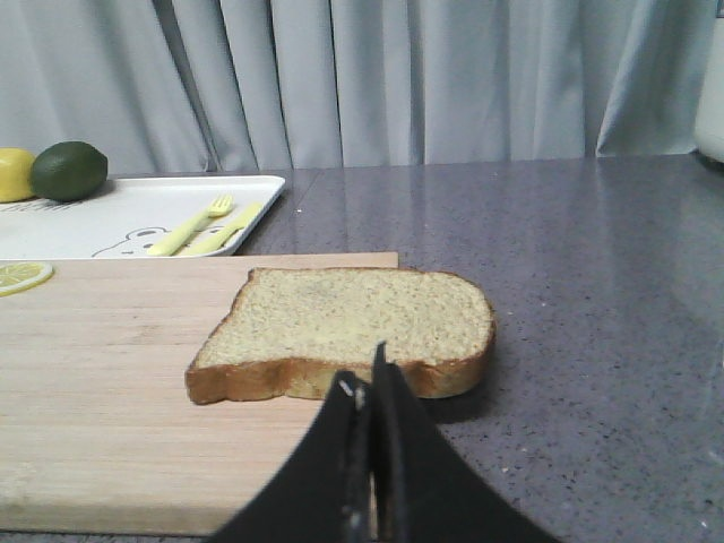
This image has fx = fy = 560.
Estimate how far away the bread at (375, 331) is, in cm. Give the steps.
True span ≈ 13.9 cm
Opposite edges: (209, 336), (493, 329)
Apparent span = √((493 - 209)² + (336 - 329)²) = 284 px
Distance from the camera = focal length · true span / apparent span = 560 · 13.9 / 284 = 27.4 cm
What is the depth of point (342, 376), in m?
0.108
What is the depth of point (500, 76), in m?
0.700
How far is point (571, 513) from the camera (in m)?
0.206
